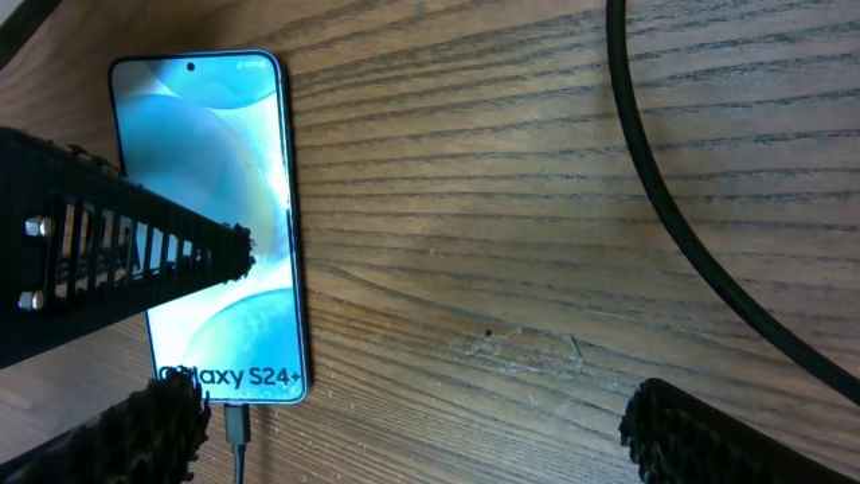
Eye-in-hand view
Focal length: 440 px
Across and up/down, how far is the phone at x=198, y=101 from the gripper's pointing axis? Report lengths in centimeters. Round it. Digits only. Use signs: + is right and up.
[-10, 5]

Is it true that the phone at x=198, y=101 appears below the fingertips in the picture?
no

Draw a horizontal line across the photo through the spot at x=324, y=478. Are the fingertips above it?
yes

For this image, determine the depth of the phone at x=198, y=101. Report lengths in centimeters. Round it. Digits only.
18

